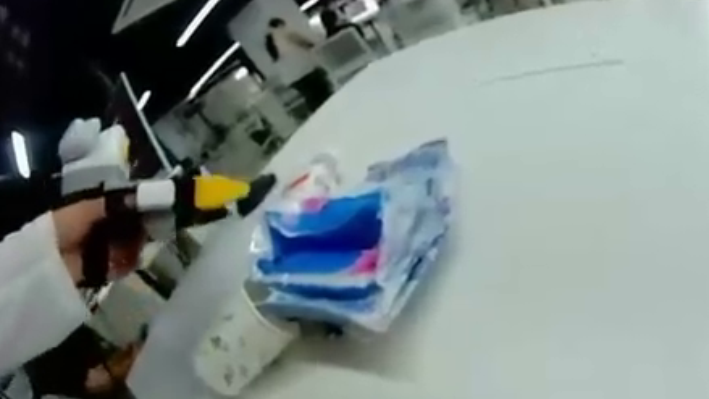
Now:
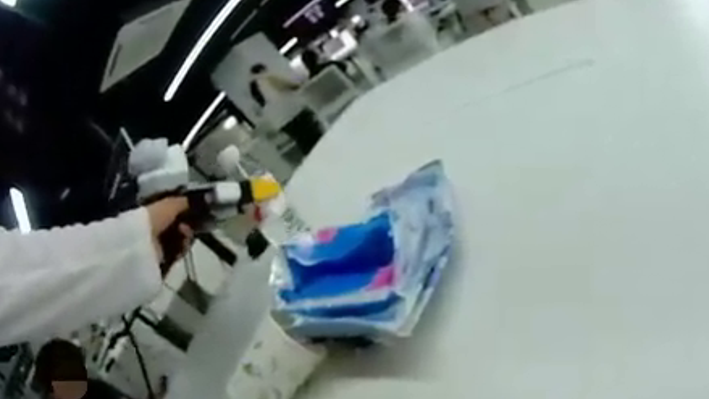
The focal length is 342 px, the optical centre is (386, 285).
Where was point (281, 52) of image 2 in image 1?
[301, 9]
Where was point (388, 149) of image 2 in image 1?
[394, 119]
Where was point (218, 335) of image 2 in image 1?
[197, 293]
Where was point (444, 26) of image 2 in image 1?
[471, 3]
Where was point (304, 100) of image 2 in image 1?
[318, 59]
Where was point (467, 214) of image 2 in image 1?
[468, 196]
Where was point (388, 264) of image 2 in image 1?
[373, 247]
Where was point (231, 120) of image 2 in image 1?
[243, 71]
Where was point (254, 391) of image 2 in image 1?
[220, 366]
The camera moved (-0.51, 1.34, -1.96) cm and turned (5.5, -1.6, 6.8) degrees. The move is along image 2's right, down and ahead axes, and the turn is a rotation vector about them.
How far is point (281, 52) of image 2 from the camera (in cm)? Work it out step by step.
Same point in image 1: (301, 9)
Lens distortion: too large to triangulate
Depth by eye: about 365.6 cm
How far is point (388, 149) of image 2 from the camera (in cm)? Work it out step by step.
Same point in image 1: (394, 119)
Lens distortion: too large to triangulate
Depth by eye: about 53.7 cm
